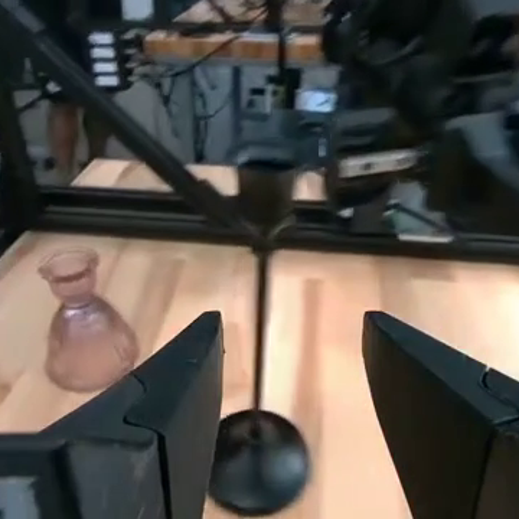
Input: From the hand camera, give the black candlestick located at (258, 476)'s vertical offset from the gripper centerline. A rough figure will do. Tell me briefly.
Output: Roughly 6 inches down.
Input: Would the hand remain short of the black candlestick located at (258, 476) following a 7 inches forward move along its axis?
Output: No
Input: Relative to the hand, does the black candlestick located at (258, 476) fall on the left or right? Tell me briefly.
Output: Left, I think.
